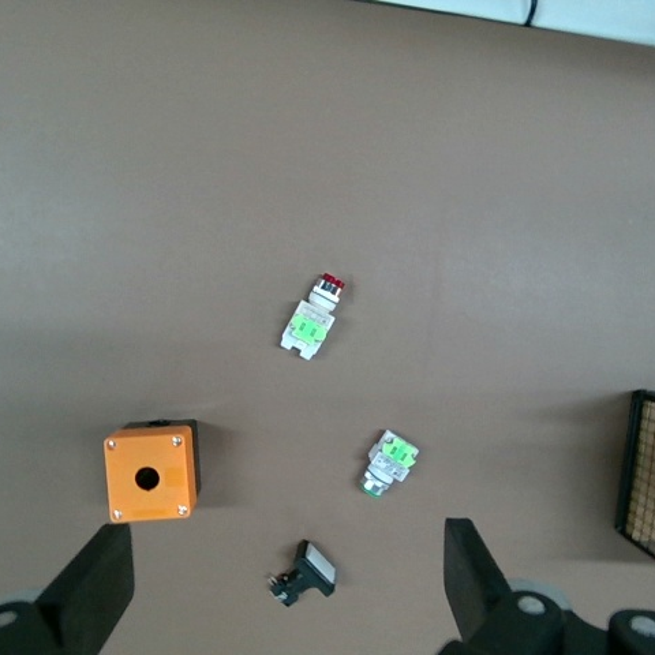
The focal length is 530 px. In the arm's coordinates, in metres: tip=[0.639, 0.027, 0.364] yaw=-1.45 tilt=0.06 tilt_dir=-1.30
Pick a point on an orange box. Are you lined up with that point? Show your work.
Orange box: pixel (152, 456)
Spot straight below the gripper: (295, 366)
Gap right in the picture ~ -0.129 m
Gap up in the picture ~ -0.068 m
Picture right, in the arm's axes = (cos(yaw), sin(yaw)) = (cos(-1.45), sin(-1.45)) = (0.121, -0.993)
Picture up, in the arm's axes = (-sin(yaw), cos(yaw)) = (0.993, 0.121)
Move = gap right * picture right + gap up * picture up = -0.129 * (0.121, -0.993) + (-0.068) * (0.993, 0.121) = (-0.083, 0.120) m
Goal = tip + move = (0.639, 0.027) + (-0.083, 0.120) = (0.556, 0.147) m
Length of the move = sqrt((-0.083)**2 + 0.120**2) = 0.146 m
Lined up (within 0.02 m)? 0.146 >= 0.02, so no
